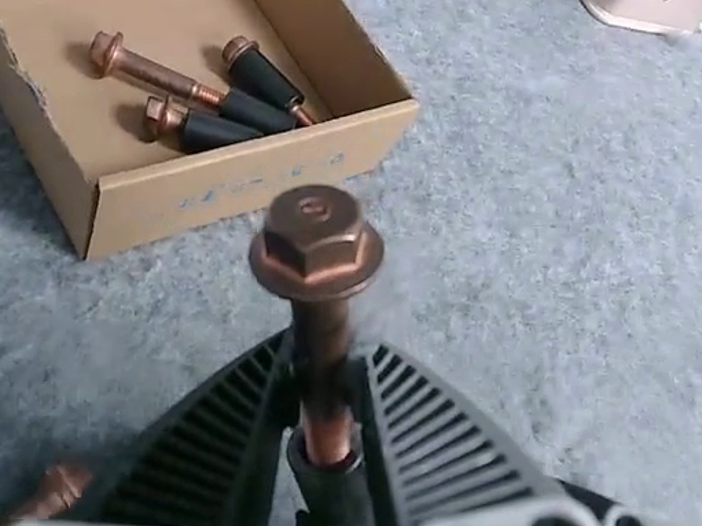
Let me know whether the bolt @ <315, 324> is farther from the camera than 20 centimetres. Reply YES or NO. NO.
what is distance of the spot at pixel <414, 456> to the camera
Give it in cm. 9.1 centimetres.
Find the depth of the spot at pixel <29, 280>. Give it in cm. 21.7 centimetres.
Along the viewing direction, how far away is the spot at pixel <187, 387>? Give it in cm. 22.1 centimetres.
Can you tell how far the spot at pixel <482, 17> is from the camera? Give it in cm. 42.7 centimetres.
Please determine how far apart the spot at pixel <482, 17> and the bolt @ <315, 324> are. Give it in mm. 381 millimetres.
